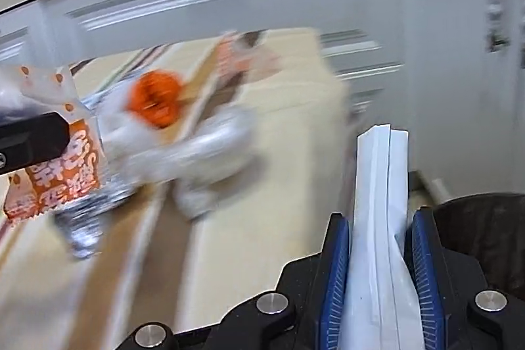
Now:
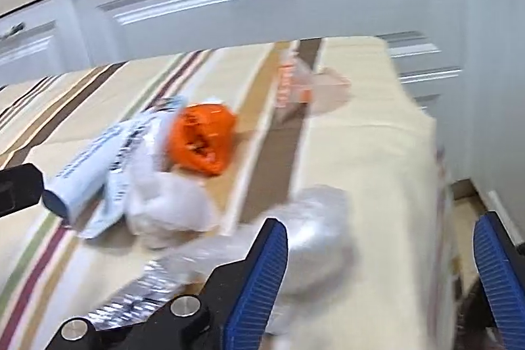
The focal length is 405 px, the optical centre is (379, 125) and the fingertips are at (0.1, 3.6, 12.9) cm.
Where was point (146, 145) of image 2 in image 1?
[110, 101]
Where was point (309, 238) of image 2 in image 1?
[220, 136]
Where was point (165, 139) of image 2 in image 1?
[125, 96]
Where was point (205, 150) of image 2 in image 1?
[157, 107]
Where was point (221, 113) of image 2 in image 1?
[172, 77]
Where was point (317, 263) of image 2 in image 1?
[229, 157]
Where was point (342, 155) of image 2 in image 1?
[266, 106]
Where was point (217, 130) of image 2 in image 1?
[167, 89]
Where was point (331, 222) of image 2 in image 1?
[239, 125]
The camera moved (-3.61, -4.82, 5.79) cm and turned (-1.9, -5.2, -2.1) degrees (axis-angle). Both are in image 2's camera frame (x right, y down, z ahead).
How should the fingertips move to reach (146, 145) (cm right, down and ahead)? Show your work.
Match in image 1: (110, 101)
Lens distortion: too large to triangulate
Depth ~ 23.7 cm
Right of the camera ~ -15.6 cm
Down from the camera ~ 1.3 cm
From the fingertips = (right, down, depth) - fingertips = (-15.6, 1.3, 23.7) - (0.1, 3.6, 12.9) = (-15.7, -2.3, 10.8) cm
Between the fingers? no
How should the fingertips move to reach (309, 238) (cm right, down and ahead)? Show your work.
Match in image 1: (220, 136)
Lens distortion: small
Without the rotation = (220, 136) rotated by (1.9, 5.2, 2.1) degrees = (261, 117)
Shift in y = 117 - 238 = -121 px
Pixels from centre = 117 - 125 = -8 px
Depth = (focal length * move down - pixels from centre * move ahead) / shift = (405 * (-4.82) - (-8) * 5.79) / (-121) = (-1952.1 - (-46.32)) / (-121) = -1905.78 / (-121) = 15.8 cm
Right of the camera ~ -2.9 cm
Down from the camera ~ 4.5 cm
From the fingertips = (right, down, depth) - fingertips = (-2.9, 4.5, 15.8) - (0.1, 3.6, 12.9) = (-3.0, 0.9, 2.9) cm
Between the fingers? no
